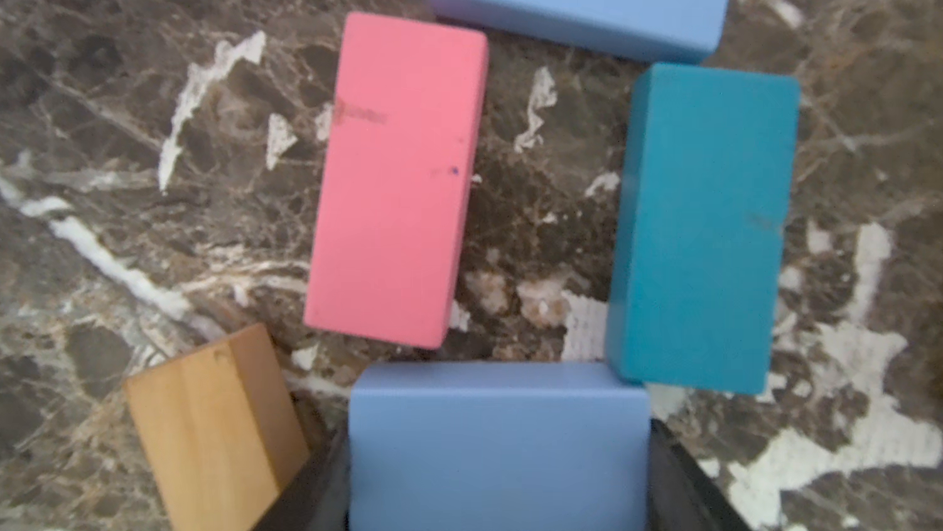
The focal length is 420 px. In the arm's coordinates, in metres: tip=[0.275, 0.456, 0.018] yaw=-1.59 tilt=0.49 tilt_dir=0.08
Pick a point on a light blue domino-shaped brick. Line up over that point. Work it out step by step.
Light blue domino-shaped brick: at (497, 452)
Going straight down, the gripper lands at: (499, 445)
Error right in the image ≈ 0.000 m
Error up in the image ≈ 0.004 m
Image right, in the arm's axes = (cos(yaw), sin(yaw)) = (cos(-1.59), sin(-1.59)) = (-0.019, -1.000)
Image up, in the arm's axes = (-sin(yaw), cos(yaw)) = (1.000, -0.019)
Move = error right × image right + error up × image up = 0.000 × (-0.019, -1.000) + 0.004 × (1.000, -0.019) = (0.004, 0.000) m
New position = tip + move = (0.275, 0.456) + (0.004, 0.000) = (0.279, 0.456) m
Distance to move = √(0.004² + 0.000²) = 0.004 m
Already lined up (within 0.02 m)? 0.004 < 0.02, so yes
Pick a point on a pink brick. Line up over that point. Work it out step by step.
Pink brick: at (395, 178)
Going straight down, the gripper lands at: (499, 445)
Error right in the image ≈ -0.021 m
Error up in the image ≈ 0.055 m
Image right, in the arm's axes = (cos(yaw), sin(yaw)) = (cos(-1.59), sin(-1.59)) = (-0.019, -1.000)
Image up, in the arm's axes = (-sin(yaw), cos(yaw)) = (1.000, -0.019)
Move = error right × image right + error up × image up = -0.021 × (-0.019, -1.000) + 0.055 × (1.000, -0.019) = (0.055, 0.020) m
New position = tip + move = (0.275, 0.456) + (0.055, 0.020) = (0.330, 0.476) m
Distance to move = √(0.055² + 0.020²) = 0.059 m
Already lined up (within 0.02 m)? 0.059 ≥ 0.02, so no
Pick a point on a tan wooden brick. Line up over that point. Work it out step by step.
Tan wooden brick: at (213, 445)
Going straight down, the gripper lands at: (499, 445)
Error right in the image ≈ -0.059 m
Error up in the image ≈ 0.004 m
Image right, in the arm's axes = (cos(yaw), sin(yaw)) = (cos(-1.59), sin(-1.59)) = (-0.019, -1.000)
Image up, in the arm's axes = (-sin(yaw), cos(yaw)) = (1.000, -0.019)
Move = error right × image right + error up × image up = -0.059 × (-0.019, -1.000) + 0.004 × (1.000, -0.019) = (0.005, 0.059) m
New position = tip + move = (0.275, 0.456) + (0.005, 0.059) = (0.280, 0.515) m
Distance to move = √(0.005² + 0.059²) = 0.059 m
Already lined up (within 0.02 m)? 0.059 ≥ 0.02, so no
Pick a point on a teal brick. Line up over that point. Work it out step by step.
Teal brick: at (705, 229)
Going straight down, the gripper lands at: (499, 445)
Error right in the image ≈ 0.041 m
Error up in the image ≈ 0.046 m
Image right, in the arm's axes = (cos(yaw), sin(yaw)) = (cos(-1.59), sin(-1.59)) = (-0.019, -1.000)
Image up, in the arm's axes = (-sin(yaw), cos(yaw)) = (1.000, -0.019)
Move = error right × image right + error up × image up = 0.041 × (-0.019, -1.000) + 0.046 × (1.000, -0.019) = (0.045, -0.042) m
New position = tip + move = (0.275, 0.456) + (0.045, -0.042) = (0.320, 0.414) m
Distance to move = √(0.045² + (-0.042)²) = 0.062 m
Already lined up (within 0.02 m)? 0.062 ≥ 0.02, so no
